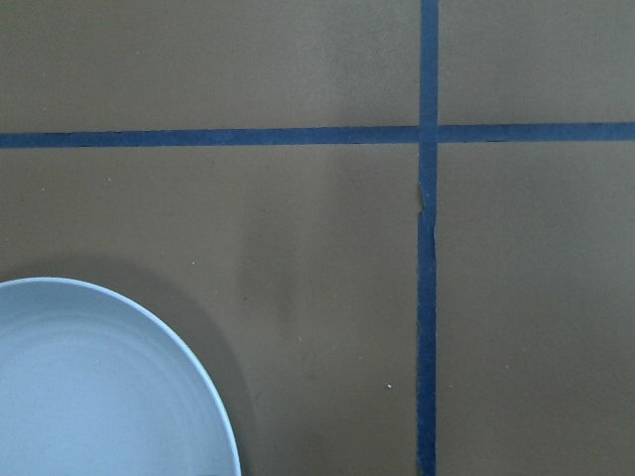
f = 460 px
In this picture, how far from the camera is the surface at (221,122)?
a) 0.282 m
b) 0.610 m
a)

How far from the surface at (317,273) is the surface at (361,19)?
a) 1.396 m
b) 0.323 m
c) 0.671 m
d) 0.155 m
d)

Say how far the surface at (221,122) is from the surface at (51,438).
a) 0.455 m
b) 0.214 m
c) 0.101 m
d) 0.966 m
b)

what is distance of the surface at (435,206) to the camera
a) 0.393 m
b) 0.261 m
b)

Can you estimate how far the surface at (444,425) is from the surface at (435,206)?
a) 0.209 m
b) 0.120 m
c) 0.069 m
b)

